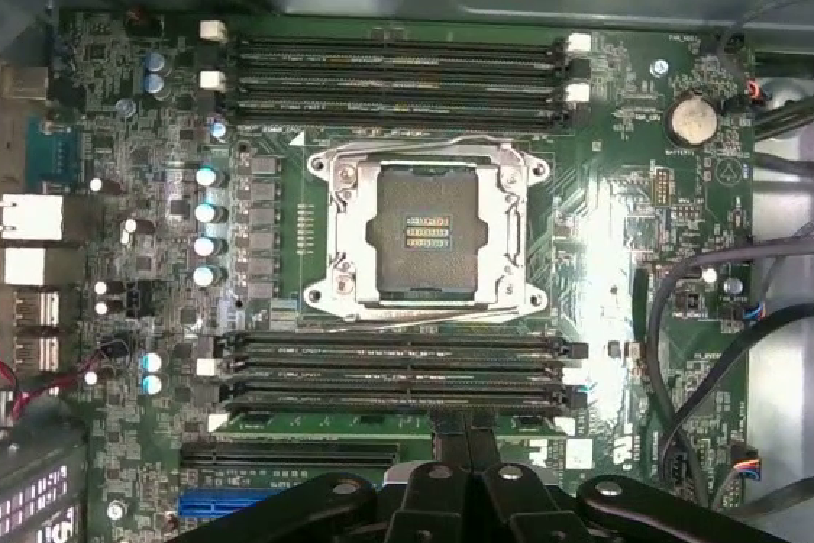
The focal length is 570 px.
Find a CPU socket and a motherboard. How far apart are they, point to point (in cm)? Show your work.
CPU socket: at (428, 216), depth ≈ 24.3 cm
Motherboard: at (346, 230), depth ≈ 23.8 cm
Difference in the image plane ≈ 3.4 cm
Depth difference = 24.3 - 23.8 = 0.5 cm
Distance = √(difference in the image plane² + depth difference²) = √(3.4² + 0.5²) = 3.4 cm
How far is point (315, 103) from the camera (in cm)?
24.3
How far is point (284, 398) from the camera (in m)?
0.243
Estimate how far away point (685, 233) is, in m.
0.250
